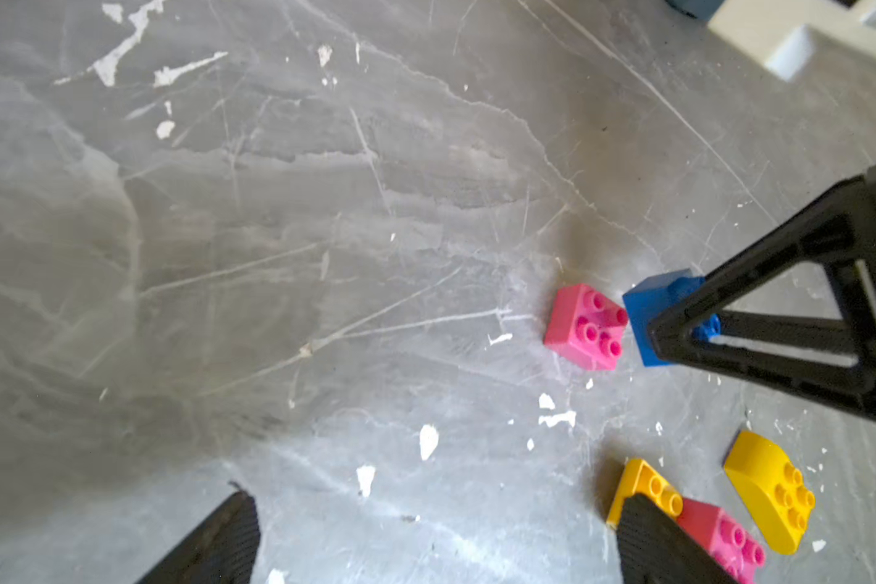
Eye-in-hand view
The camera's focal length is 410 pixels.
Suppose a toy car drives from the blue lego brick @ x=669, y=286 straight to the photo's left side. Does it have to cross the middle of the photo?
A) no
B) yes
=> B) yes
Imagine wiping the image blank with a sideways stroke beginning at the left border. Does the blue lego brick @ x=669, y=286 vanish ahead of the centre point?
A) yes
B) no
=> B) no
